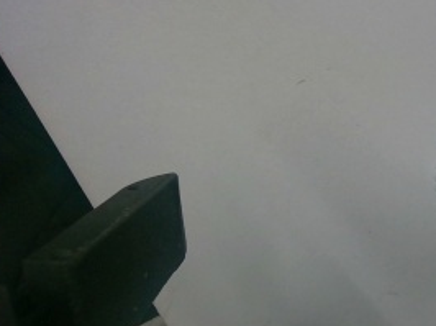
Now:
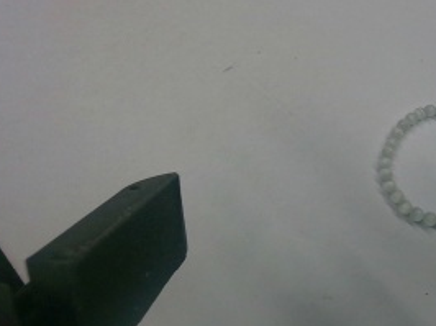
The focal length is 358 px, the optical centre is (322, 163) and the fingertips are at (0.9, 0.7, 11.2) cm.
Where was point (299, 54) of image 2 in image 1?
[365, 73]
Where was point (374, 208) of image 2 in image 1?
[434, 217]
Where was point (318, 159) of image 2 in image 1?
[383, 168]
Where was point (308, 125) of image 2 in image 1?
[374, 136]
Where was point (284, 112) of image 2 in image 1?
[352, 123]
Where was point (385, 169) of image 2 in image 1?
out of view
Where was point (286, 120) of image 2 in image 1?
[353, 130]
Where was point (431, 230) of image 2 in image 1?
out of view
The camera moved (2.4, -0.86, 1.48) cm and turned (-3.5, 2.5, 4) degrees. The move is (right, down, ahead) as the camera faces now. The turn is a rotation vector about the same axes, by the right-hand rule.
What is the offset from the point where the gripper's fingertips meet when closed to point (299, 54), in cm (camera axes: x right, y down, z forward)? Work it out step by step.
In image 1: (365, 73)
Lens distortion: small
Corrected for the turn = (365, 73) rotated by (3.5, -2.5, -4) degrees = (343, 47)
Disparity in x = 343 - 299 = 44 px
Pixels from centre = 343 - 322 = 21 px
Depth = (focal length * move right - pixels from centre * move ahead) / disparity = (358 * 2.4 - 21 * 1.48) / 44 = (859.2 - 31.08) / 44 = 828.12 / 44 = 18.8 cm
Right of the camera = (x - centre x) * depth / focal length = (299 - 322) * 18.8 / 358 = -1.2 cm
Down from the camera = (y - centre y) * depth / focal length = (54 - 163) * 18.8 / 358 = -5.7 cm
From the fingertips = (right, down, depth) - fingertips = (-1.2, -5.7, 18.8) - (0.9, 0.7, 11.2) = (-2.1, -6.4, 7.6) cm
Between the fingers? no
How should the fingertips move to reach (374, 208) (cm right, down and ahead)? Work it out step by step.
In image 1: (434, 217)
Lens distortion: small
Corrected for the turn = (434, 217) rotated by (3.5, -2.5, -4) degrees = (419, 187)
Disparity in x = 419 - 374 = 45 px
Pixels from centre = 419 - 322 = 97 px
Depth = (focal length * move right - pixels from centre * move ahead) / disparity = (358 * 2.4 - 97 * 1.48) / 45 = (859.2 - 143.56) / 45 = 715.64 / 45 = 15.9 cm
Right of the camera = (x - centre x) * depth / focal length = (374 - 322) * 15.9 / 358 = 2.3 cm
Down from the camera = (y - centre y) * depth / focal length = (208 - 163) * 15.9 / 358 = 2.0 cm
From the fingertips = (right, down, depth) - fingertips = (2.3, 2.0, 15.9) - (0.9, 0.7, 11.2) = (1.4, 1.3, 4.7) cm
Between the fingers? no
